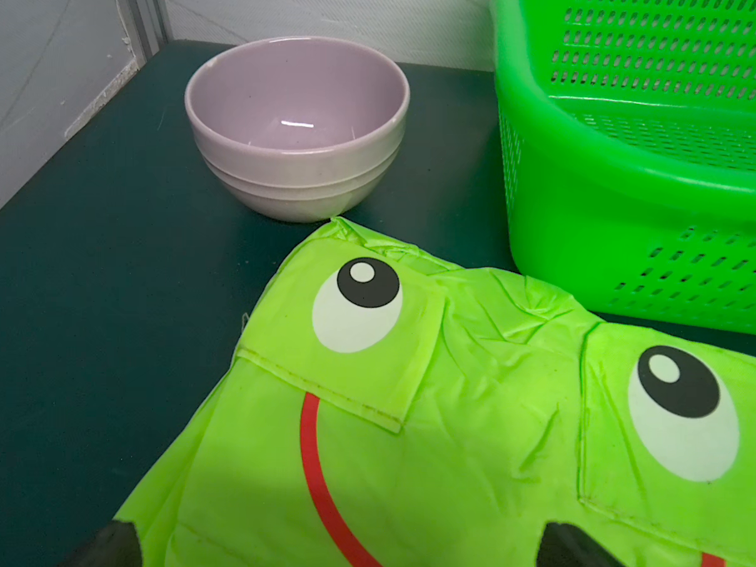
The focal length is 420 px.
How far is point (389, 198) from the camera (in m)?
0.262
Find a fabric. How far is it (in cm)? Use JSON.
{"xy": [431, 411], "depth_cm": 15.8}
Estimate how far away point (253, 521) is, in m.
0.135
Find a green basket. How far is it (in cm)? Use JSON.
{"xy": [723, 93], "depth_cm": 30.4}
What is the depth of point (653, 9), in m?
0.284
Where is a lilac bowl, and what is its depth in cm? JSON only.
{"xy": [298, 106], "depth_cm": 26.6}
